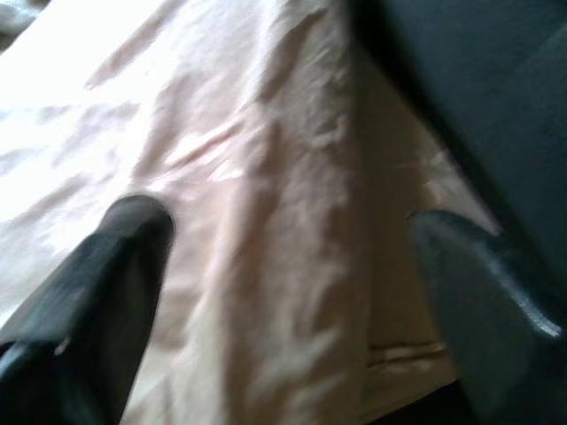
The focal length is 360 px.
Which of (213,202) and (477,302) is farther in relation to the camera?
(213,202)

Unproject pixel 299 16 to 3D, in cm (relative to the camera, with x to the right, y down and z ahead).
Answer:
(1.7, -17.8, 32.6)

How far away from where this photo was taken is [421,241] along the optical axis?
3.75 inches

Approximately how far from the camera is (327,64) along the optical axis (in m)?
0.307

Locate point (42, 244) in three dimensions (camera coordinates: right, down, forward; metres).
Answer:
(-0.138, 0.020, 0.205)

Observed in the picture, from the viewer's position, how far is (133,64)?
0.991ft

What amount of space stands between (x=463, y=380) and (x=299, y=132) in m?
0.193

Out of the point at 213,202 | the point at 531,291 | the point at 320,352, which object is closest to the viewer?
the point at 531,291

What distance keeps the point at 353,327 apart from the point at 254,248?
0.073 meters

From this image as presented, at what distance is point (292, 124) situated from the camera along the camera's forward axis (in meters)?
0.248

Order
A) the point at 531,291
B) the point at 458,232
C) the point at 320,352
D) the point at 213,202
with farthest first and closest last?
the point at 213,202
the point at 320,352
the point at 458,232
the point at 531,291

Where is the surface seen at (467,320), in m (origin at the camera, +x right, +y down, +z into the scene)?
(0.039, 0.024, 0.075)

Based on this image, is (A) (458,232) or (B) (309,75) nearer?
(A) (458,232)

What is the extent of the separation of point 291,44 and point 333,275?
204 mm

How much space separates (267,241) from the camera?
0.197 metres

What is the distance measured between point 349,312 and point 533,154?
232 millimetres

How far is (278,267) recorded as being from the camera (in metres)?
0.192

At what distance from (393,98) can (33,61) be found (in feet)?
1.330

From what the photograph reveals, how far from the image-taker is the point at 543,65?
278 mm

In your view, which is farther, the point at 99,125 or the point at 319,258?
the point at 99,125

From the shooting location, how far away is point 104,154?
0.796ft

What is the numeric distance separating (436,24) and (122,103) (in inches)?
13.06

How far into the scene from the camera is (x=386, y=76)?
49.3 cm
